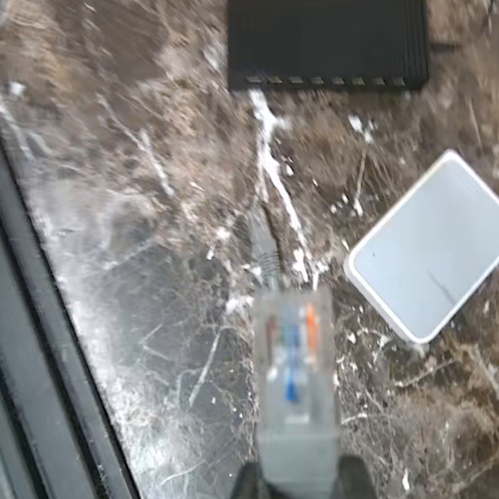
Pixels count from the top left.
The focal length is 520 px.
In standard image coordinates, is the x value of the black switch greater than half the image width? yes
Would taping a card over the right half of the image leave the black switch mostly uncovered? no
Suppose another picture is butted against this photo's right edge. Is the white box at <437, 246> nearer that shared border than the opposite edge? yes
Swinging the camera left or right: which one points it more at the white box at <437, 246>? right
